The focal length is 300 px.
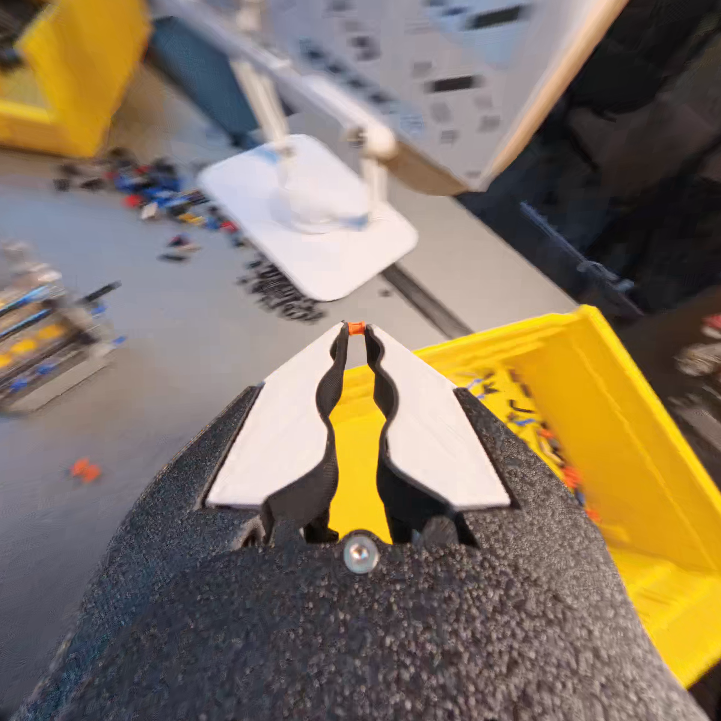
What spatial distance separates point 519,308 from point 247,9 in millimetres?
356

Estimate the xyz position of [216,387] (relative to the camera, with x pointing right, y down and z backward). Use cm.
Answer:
(-13.0, 2.4, -27.2)

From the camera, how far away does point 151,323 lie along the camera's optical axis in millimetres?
282

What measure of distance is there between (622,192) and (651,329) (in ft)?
6.942

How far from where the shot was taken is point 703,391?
0.273 meters

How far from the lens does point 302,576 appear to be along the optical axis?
4.9 centimetres

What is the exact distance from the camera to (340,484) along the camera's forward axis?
10.26 inches

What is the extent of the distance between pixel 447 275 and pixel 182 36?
0.521 m

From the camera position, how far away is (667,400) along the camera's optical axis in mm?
301

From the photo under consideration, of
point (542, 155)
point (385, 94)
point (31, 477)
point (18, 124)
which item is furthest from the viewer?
point (542, 155)

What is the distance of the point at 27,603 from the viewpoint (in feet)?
0.660

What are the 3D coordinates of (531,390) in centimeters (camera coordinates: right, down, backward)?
(18.0, 3.1, -31.8)

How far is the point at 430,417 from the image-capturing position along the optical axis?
8.5cm

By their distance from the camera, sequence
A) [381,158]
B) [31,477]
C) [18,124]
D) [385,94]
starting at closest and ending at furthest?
[385,94] → [381,158] → [31,477] → [18,124]

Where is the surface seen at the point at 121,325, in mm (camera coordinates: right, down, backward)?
(-219, -32, -277)

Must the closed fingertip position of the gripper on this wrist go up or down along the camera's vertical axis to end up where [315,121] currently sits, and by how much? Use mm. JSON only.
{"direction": "up", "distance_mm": 322}

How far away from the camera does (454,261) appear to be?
37.8 centimetres

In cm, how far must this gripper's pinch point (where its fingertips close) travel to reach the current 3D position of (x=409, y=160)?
12.3

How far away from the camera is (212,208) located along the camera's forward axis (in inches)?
13.35

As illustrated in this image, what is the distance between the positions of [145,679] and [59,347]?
0.256 meters

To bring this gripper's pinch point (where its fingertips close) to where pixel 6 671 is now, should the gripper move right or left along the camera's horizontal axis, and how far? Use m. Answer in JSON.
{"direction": "left", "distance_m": 0.221}

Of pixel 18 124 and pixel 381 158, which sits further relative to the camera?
pixel 18 124

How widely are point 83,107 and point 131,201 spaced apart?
0.102m

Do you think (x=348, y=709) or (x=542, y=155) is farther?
(x=542, y=155)

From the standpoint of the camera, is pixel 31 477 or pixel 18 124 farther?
pixel 18 124

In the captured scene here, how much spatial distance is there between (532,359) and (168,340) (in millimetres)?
354

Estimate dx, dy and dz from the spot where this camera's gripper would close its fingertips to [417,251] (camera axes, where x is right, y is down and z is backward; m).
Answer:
(0.070, -0.120, -0.221)
